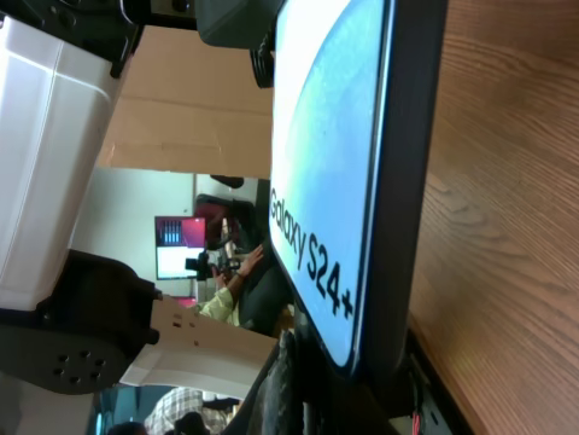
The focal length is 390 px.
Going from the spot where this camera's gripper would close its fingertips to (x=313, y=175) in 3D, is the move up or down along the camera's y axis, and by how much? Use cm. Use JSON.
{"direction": "up", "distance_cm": 4.3}

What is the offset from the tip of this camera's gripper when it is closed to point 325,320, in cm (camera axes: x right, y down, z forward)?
(-0.1, -1.4, -1.9)

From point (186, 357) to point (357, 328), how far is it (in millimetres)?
309

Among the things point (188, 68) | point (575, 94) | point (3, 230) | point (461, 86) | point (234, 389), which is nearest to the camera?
point (3, 230)

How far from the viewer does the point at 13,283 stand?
0.27m

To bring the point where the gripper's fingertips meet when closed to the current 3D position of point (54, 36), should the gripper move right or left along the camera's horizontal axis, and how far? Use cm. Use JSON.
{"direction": "left", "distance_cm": 12.8}

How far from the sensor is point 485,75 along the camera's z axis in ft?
1.30

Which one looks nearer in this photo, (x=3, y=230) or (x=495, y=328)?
(x=3, y=230)

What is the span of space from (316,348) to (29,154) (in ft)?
0.75

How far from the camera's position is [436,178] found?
0.48 m

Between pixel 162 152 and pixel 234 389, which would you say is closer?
pixel 234 389

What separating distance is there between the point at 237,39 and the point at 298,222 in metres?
0.08

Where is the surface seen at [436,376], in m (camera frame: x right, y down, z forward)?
(0.182, 0.197, 0.471)

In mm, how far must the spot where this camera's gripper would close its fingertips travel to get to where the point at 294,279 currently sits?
20

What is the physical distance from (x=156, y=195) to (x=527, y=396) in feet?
12.60

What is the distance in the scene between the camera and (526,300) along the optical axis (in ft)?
1.12

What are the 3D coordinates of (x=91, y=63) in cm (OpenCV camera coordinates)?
(-10.7, -8.3, 22.0)

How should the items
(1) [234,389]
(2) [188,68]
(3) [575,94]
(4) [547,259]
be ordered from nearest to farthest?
(3) [575,94]
(4) [547,259]
(1) [234,389]
(2) [188,68]

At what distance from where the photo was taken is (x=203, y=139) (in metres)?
0.87

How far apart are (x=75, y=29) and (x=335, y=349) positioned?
21.8cm

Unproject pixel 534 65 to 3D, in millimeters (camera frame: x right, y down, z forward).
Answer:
(223, -138, 335)

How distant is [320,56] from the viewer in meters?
0.08

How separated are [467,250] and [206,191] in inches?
142.98

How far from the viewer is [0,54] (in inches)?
8.41

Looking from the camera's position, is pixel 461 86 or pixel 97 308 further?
pixel 461 86

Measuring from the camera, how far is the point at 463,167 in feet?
1.41

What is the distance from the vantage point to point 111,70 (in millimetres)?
224
